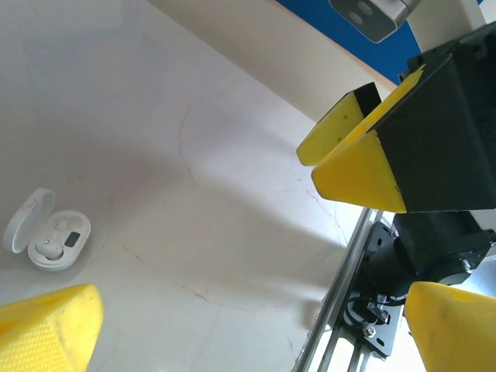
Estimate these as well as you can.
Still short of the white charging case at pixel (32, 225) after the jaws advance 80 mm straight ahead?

yep

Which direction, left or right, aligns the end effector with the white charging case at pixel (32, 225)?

Left, I think.

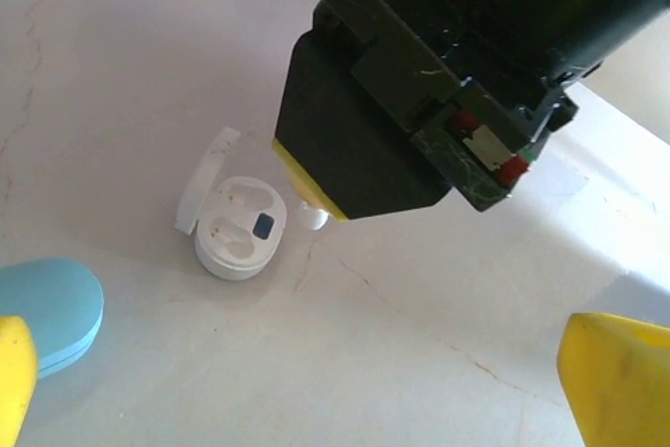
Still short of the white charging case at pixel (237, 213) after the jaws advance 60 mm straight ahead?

yep

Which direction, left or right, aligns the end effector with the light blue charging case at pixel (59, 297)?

Left, I think.

